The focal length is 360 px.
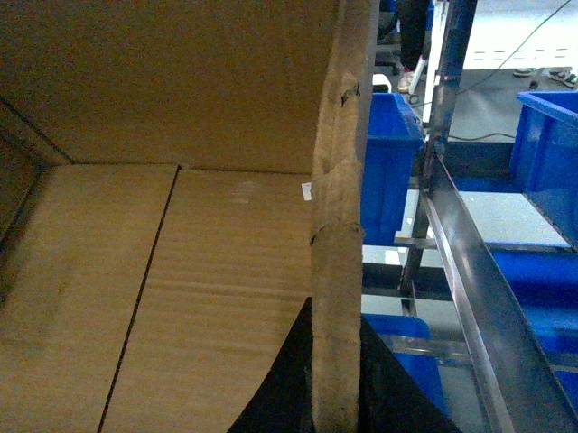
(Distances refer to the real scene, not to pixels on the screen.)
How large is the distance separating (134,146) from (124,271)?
4.08 inches

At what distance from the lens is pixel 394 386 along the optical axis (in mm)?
65

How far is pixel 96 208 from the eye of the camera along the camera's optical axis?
1.009 feet

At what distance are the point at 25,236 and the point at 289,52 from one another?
0.875ft

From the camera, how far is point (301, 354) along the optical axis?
0.238 feet

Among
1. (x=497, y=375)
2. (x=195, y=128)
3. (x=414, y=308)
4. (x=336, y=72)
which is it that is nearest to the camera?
(x=336, y=72)

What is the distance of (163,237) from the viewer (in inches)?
11.35

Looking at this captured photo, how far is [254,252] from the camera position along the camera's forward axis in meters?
0.28

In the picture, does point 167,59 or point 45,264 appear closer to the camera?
point 167,59

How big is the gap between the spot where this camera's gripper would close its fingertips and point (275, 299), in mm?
160

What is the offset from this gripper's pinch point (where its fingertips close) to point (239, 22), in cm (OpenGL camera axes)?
(-3.7, 12.7, -8.4)

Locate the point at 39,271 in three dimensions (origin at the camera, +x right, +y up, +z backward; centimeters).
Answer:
(-20.3, -3.9, -28.4)

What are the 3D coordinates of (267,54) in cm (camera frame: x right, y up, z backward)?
(-1.4, 9.2, -19.6)

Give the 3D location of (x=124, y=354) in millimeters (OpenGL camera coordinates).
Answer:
(-118, -91, -249)

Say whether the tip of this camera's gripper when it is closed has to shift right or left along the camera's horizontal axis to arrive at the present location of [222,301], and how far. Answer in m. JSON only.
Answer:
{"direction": "left", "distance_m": 0.060}

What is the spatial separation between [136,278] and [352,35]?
245mm

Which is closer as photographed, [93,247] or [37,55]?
[37,55]

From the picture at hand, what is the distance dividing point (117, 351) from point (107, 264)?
7.0cm

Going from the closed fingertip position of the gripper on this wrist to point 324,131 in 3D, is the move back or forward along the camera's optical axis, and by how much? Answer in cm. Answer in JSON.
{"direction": "back", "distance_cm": 2.5}

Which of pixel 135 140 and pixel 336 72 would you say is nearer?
pixel 336 72

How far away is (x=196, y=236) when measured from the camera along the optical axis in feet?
0.94

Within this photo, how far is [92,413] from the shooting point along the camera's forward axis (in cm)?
23.4

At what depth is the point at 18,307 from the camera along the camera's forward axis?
0.27 meters

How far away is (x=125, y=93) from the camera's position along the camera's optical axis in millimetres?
238

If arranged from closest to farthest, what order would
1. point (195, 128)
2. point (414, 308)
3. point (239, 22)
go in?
point (239, 22) < point (195, 128) < point (414, 308)

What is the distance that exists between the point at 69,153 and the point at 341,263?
33.9 cm

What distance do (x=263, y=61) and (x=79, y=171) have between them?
224 mm
